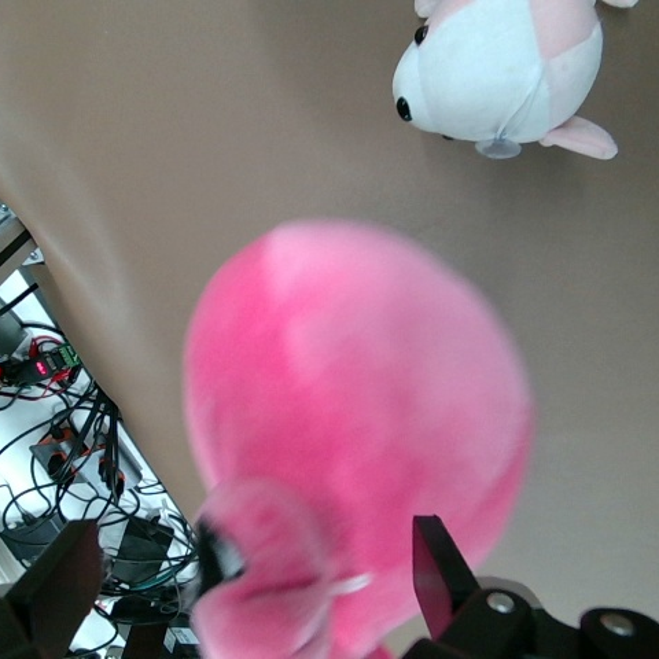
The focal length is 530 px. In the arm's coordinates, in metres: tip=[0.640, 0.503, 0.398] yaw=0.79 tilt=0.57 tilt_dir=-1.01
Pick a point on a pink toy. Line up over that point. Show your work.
Pink toy: at (357, 394)
Spot straight below the gripper: (336, 125)
Gap right in the picture ≈ 0.030 m
Gap up in the picture ≈ -0.033 m
Picture right, in the arm's axes = (cos(yaw), sin(yaw)) = (cos(0.79), sin(0.79)) = (0.704, 0.710)
Picture up, in the arm's axes = (-sin(yaw), cos(yaw)) = (-0.710, 0.704)
Move = gap right × picture right + gap up × picture up = 0.030 × (0.704, 0.710) + (-0.033) × (-0.710, 0.704) = (0.045, -0.002) m
New position = tip + move = (0.640, 0.503) + (0.045, -0.002) = (0.685, 0.501) m
Distance to move = √(0.045² + (-0.002)²) = 0.045 m
Lined up to begin with (within 0.02 m)? 0.045 ≥ 0.02, so no
